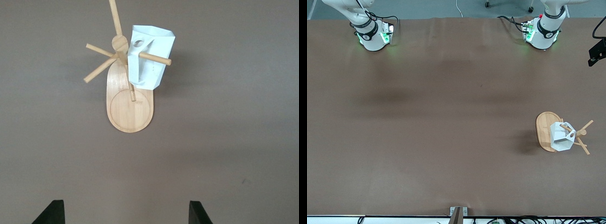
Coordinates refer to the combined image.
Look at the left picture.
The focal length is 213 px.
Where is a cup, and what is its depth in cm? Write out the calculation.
Position in the image: (151, 65)
Edges: (143, 88), (155, 26)
Apparent size = sqrt((155 - 143)^2 + (88 - 26)^2) = 63 px
Physical size ≈ 11.1 cm
Distance from the camera = focal length * physical size / apparent size = 213 * 11.1 / 63 = 37.5 cm
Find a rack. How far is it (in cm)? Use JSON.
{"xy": [130, 113], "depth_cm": 62.7}
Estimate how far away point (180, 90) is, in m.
0.625
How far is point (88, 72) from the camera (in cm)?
61.8
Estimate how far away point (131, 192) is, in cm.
68.0
